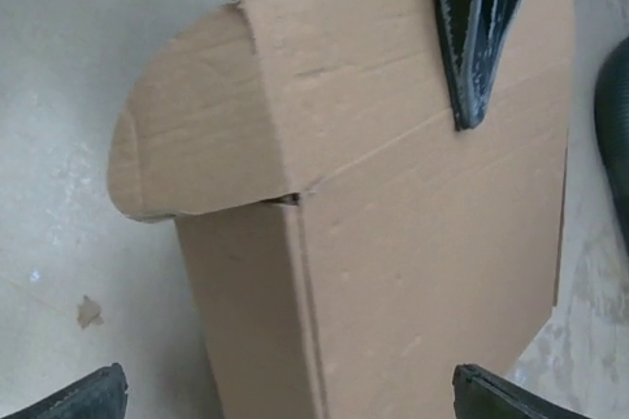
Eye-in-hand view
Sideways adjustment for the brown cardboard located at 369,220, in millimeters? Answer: Right by 29 mm
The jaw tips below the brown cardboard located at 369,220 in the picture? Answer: Yes
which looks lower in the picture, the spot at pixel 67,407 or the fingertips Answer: The spot at pixel 67,407
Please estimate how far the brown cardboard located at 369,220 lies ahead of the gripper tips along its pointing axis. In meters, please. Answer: 0.073 m
